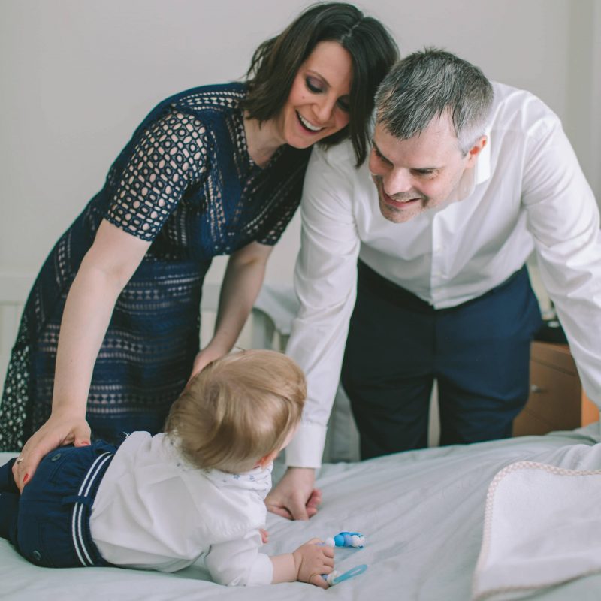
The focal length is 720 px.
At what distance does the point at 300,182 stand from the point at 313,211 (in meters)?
0.12

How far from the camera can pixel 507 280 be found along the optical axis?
1.71 m

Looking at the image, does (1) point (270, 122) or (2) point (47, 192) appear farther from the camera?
(2) point (47, 192)

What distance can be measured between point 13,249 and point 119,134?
1.67 ft

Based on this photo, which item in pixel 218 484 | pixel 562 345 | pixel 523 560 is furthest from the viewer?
pixel 562 345

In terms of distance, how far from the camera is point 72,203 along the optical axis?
2346mm

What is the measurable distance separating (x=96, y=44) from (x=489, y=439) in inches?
66.4

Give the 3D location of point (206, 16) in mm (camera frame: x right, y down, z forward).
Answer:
(-308, -928, 2350)

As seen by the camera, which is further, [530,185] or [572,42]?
[572,42]

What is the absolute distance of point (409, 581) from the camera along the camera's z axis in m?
0.94

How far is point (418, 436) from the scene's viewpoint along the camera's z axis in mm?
1844

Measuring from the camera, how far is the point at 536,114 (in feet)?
4.55

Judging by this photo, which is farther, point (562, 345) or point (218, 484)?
point (562, 345)

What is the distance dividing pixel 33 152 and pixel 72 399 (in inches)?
56.7

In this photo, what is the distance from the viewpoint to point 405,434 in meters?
1.82

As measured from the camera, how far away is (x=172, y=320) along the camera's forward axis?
1.43 meters

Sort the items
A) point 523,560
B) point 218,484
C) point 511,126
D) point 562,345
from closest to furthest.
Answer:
point 523,560 < point 218,484 < point 511,126 < point 562,345

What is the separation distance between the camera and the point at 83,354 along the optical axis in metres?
1.14

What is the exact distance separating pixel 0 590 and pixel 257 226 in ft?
2.74

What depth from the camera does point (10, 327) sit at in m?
2.26

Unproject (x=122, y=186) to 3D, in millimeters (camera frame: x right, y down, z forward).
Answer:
(-296, -189, 1194)

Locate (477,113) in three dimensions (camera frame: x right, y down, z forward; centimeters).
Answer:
(30, -32, 122)

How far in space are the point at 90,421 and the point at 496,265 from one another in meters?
0.93
